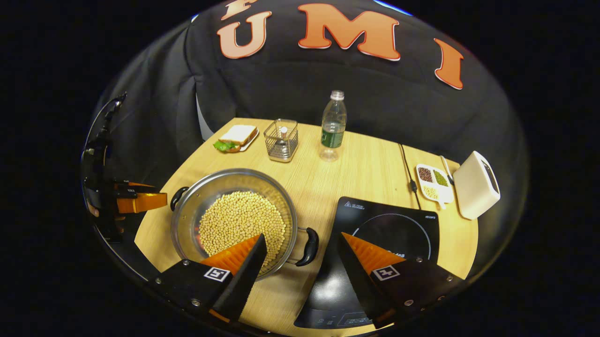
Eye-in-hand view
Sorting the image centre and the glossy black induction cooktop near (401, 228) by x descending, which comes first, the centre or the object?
The object
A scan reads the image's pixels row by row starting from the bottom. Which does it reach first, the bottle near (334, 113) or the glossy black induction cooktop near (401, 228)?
The glossy black induction cooktop
